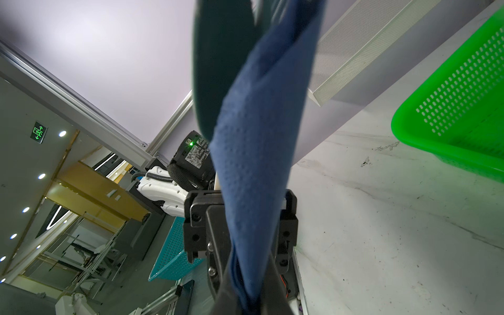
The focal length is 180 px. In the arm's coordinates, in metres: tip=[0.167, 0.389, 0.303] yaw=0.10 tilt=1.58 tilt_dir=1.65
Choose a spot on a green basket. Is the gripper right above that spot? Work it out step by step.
Green basket: at (449, 120)
Where the gripper would land: below the picture
Error right in the picture ≈ 0.257 m
Error up in the picture ≈ 0.232 m
Picture right, in the arm's axes = (cos(yaw), sin(yaw)) = (cos(0.10), sin(0.10)) = (0.995, 0.100)
Picture up, in the arm's axes = (-sin(yaw), cos(yaw)) = (-0.100, 0.995)
Move = error right · picture right + error up · picture up = 0.257 · (0.995, 0.100) + 0.232 · (-0.100, 0.995) = (0.233, 0.257) m
Target = tip + move = (0.167, 0.389) + (0.233, 0.257) = (0.400, 0.646) m
Distance to move = √(0.233² + 0.257²) = 0.347 m
Lined up (within 0.02 m)? 0.347 ≥ 0.02, so no
